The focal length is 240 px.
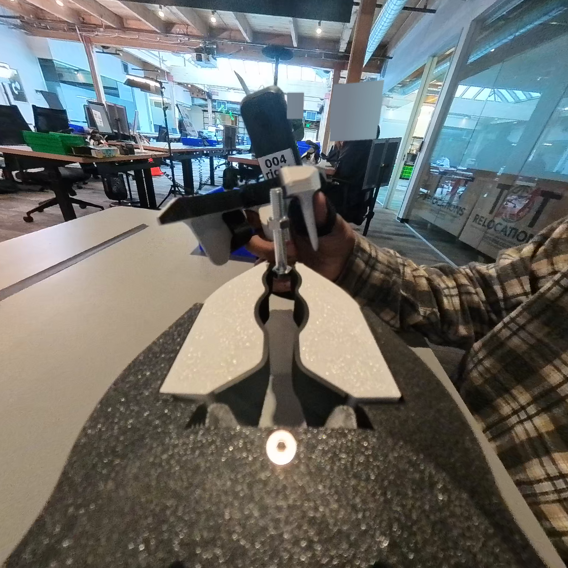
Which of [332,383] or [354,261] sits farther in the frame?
[354,261]

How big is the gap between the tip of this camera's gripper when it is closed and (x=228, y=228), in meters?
0.100

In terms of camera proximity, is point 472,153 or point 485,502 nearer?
point 485,502

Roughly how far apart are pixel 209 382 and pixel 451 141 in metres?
4.467

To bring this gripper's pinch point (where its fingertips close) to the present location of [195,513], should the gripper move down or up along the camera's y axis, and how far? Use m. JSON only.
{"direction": "down", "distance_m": 0.049}

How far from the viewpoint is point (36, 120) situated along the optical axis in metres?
3.098

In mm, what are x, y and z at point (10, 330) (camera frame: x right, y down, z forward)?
(-317, 54, 276)

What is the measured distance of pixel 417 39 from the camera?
399.1 centimetres

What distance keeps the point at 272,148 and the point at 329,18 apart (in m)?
4.416

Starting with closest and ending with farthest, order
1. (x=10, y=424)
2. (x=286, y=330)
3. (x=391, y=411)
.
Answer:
(x=391, y=411), (x=10, y=424), (x=286, y=330)

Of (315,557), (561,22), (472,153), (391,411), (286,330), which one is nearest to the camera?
(315,557)

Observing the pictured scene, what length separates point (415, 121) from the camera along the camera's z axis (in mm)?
3915

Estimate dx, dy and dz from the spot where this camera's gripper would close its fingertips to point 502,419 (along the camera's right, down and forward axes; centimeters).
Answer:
(24.8, 16.4, 12.6)

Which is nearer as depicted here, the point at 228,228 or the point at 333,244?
the point at 228,228

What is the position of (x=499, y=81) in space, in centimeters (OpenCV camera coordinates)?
(244.3, -229.3, 269.8)

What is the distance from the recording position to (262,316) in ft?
0.320

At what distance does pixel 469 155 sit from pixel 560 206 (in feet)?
4.841

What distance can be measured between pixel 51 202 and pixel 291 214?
3478 mm

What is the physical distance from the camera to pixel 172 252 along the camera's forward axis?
0.493 m

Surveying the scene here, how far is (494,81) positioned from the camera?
108.71 inches

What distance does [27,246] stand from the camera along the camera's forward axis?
0.454 metres

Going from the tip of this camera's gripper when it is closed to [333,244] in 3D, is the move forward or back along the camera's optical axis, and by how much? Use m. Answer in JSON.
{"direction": "forward", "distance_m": 0.111}

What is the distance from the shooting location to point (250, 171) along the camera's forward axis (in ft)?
6.185

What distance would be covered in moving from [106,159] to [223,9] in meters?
2.958

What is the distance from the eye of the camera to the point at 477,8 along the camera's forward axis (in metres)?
2.666

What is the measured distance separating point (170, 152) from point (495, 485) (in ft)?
11.107

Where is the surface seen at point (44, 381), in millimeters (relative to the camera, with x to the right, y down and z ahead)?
(-229, 93, 227)
